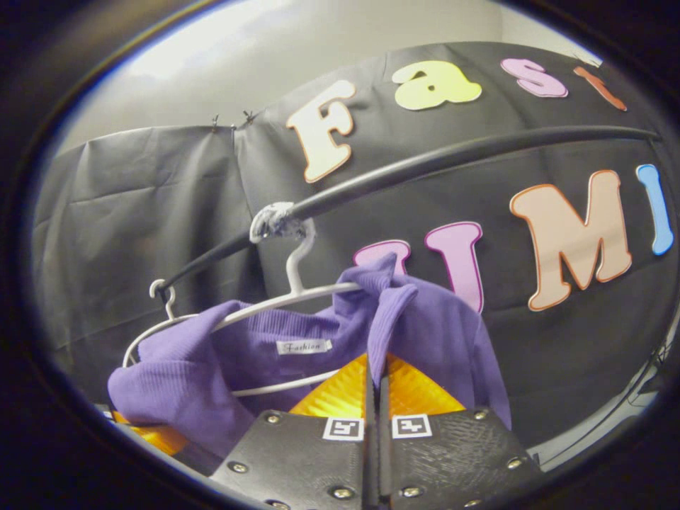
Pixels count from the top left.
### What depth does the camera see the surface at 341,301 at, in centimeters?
21.6 cm

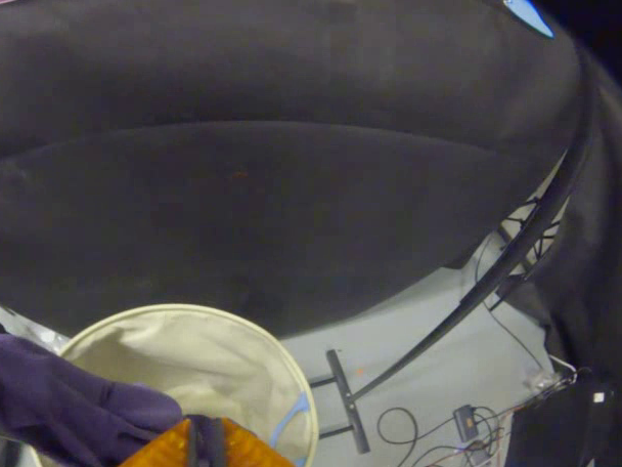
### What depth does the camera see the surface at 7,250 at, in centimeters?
40.8 cm

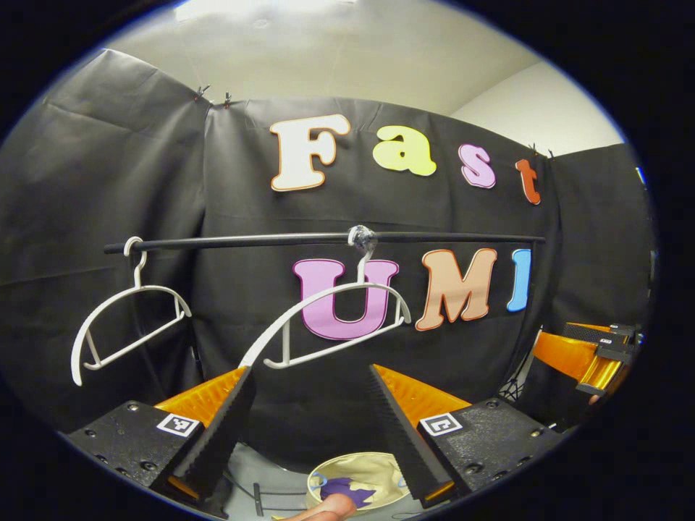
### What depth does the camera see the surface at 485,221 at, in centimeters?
72.2 cm

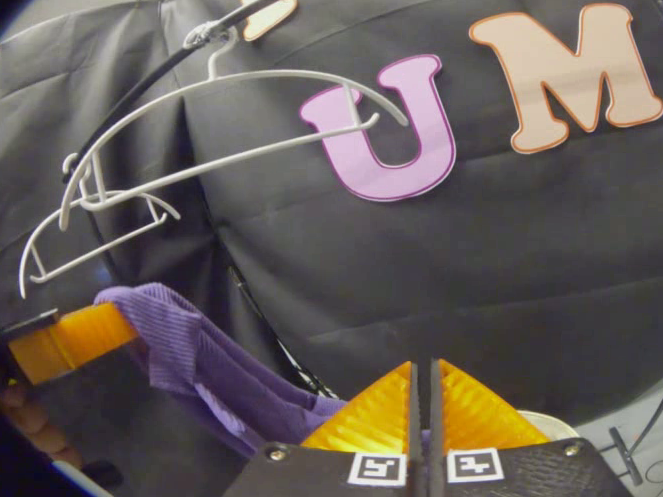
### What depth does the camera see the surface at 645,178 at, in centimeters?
36.9 cm

